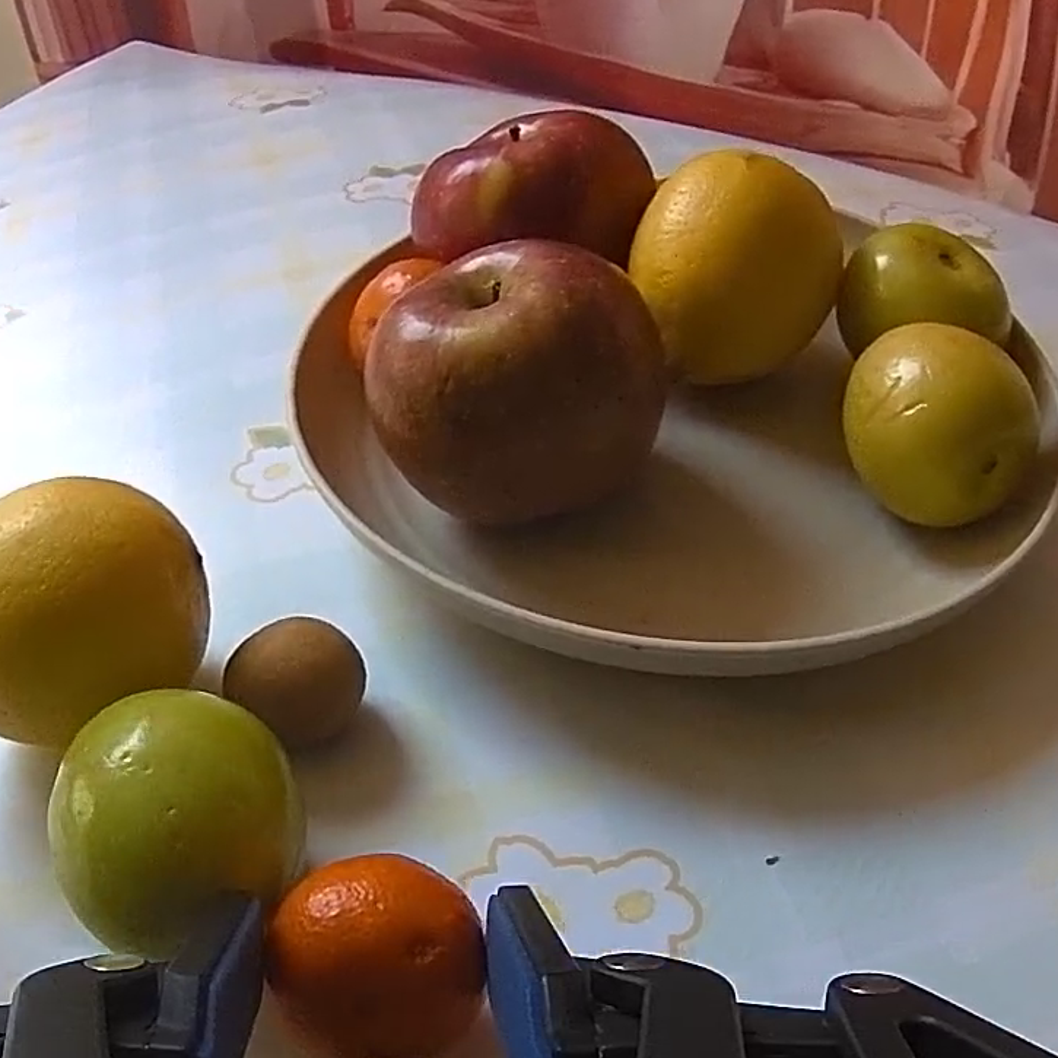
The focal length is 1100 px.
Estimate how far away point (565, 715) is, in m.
0.22
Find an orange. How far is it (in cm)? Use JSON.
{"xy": [371, 952], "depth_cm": 13.6}
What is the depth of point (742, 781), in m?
0.21
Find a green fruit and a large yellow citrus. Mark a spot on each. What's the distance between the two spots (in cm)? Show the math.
Green fruit: at (177, 807), depth: about 17.1 cm
Large yellow citrus: at (63, 603), depth: about 19.8 cm
Offset in the image plane: about 4.3 cm
Depth offset = 19.8 - 17.1 = 2.7 cm
Distance = sqrt(offset in the image plane^2 + depth offset^2) = sqrt(4.3^2 + 2.7^2) = 5.1 cm
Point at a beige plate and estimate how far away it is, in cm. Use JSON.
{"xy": [744, 556], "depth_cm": 24.0}
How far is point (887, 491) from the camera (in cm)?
22.8
